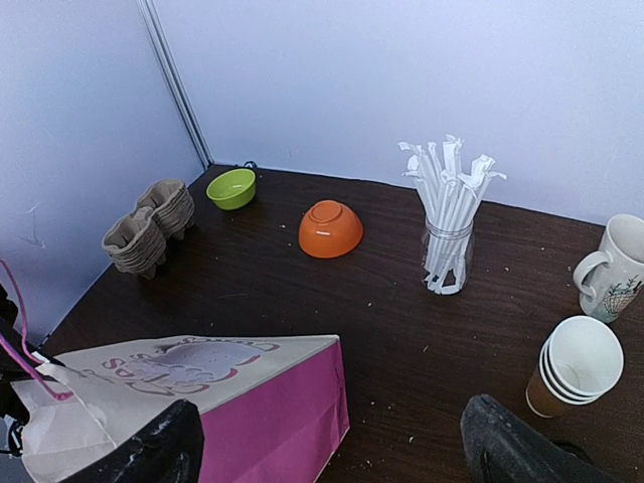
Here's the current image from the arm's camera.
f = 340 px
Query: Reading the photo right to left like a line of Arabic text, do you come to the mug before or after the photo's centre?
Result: before
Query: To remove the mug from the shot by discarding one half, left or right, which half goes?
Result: right
